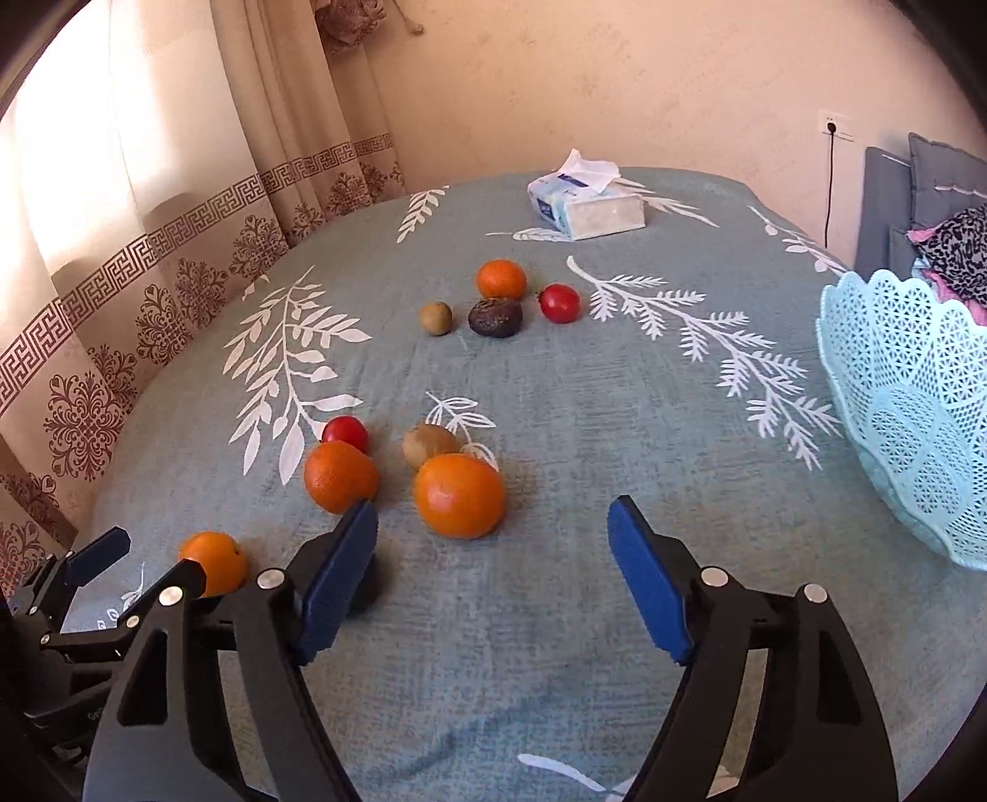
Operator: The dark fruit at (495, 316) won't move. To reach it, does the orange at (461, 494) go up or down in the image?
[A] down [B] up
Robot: [B] up
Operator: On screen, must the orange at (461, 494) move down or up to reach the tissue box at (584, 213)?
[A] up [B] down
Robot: [A] up
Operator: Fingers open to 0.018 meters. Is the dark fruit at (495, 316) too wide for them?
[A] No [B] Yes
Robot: [B] Yes
